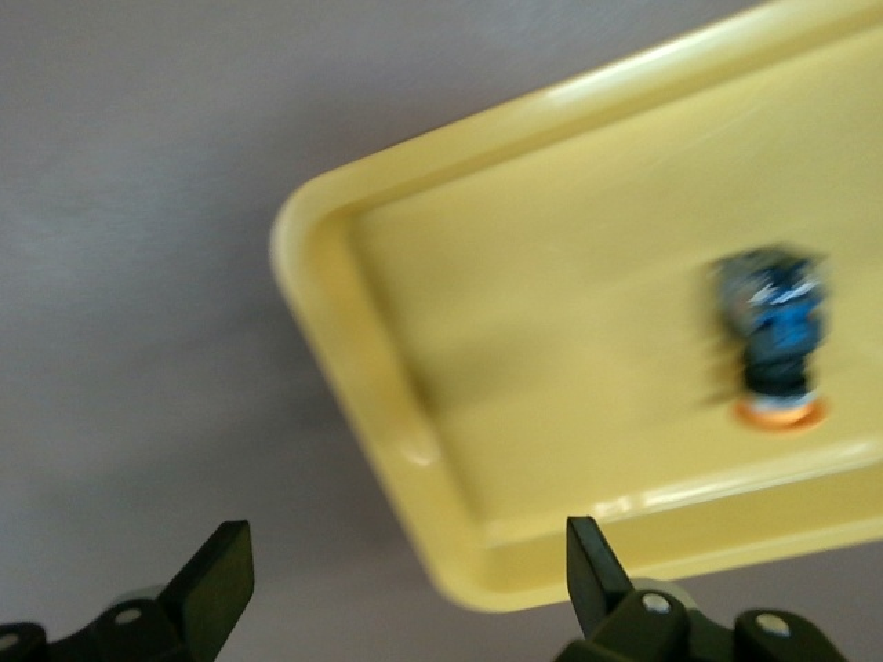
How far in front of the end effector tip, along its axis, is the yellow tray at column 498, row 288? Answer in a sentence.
For the fingertips to be even with the yellow tray, the arm must advance 10.0 cm.
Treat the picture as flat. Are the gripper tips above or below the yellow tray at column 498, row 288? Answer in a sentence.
In the picture, the gripper tips are below the yellow tray at column 498, row 288.
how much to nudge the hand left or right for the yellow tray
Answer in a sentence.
With respect to the gripper tips, the lateral displacement of the yellow tray is 3.8 cm to the right.
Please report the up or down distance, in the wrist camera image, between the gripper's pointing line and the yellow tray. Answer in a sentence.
The up/down offset of the yellow tray from the tool axis, in the gripper's frame, is 7.0 cm up.
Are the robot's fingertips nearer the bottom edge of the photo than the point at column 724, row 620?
No.
